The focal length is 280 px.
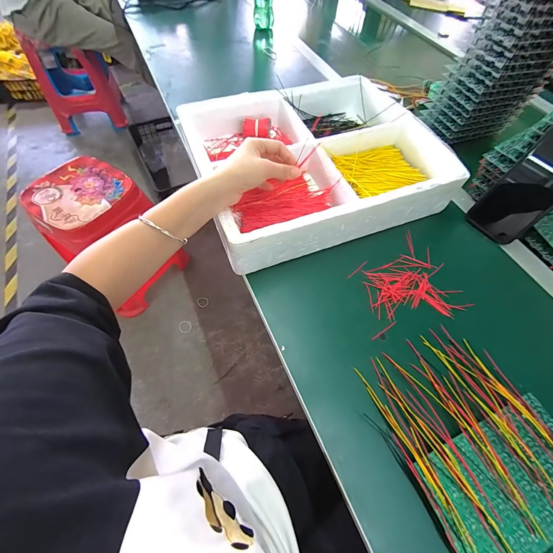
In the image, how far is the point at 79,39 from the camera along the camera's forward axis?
1.323 meters

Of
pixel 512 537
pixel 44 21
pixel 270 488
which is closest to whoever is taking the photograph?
pixel 512 537

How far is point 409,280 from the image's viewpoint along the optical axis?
40.4 centimetres

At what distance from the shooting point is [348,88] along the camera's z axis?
547 mm

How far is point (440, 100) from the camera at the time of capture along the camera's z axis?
0.578 metres

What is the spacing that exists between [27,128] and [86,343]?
7.776ft

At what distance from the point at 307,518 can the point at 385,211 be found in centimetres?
43.5

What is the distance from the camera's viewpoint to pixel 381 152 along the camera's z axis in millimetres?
495

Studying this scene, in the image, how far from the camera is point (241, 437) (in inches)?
17.10

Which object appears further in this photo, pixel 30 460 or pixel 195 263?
pixel 195 263

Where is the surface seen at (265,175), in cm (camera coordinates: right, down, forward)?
(-1.4, -12.4, 33.9)

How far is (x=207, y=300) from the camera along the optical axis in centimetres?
119.2

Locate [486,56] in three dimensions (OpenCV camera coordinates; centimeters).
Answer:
(37.2, -39.0, 48.8)

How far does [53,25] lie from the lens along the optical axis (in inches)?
50.59

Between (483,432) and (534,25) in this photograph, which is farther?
(534,25)

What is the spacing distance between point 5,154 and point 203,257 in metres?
1.405

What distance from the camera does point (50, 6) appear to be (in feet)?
4.094

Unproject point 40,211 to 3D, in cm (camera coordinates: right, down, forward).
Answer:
(-69.6, -19.2, 81.4)

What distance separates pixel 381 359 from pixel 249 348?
0.807 metres

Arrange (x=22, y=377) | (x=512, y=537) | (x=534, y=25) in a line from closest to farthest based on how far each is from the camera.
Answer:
(x=22, y=377)
(x=512, y=537)
(x=534, y=25)

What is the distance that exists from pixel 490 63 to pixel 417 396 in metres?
0.581

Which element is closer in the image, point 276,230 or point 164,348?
point 276,230

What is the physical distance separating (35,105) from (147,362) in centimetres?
215.9
